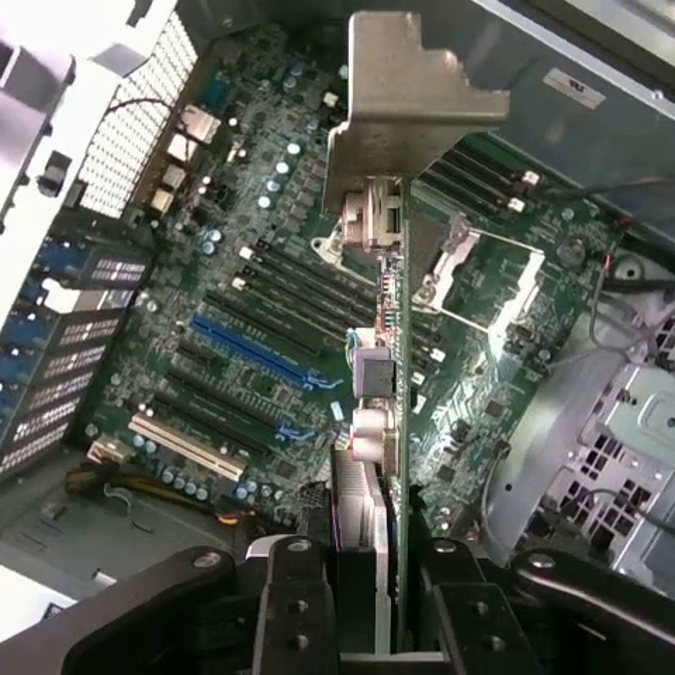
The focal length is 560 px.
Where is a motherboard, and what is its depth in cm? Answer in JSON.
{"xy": [222, 387], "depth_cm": 39.4}
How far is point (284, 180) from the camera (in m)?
0.381
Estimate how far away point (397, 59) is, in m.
0.084
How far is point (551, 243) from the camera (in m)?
0.391
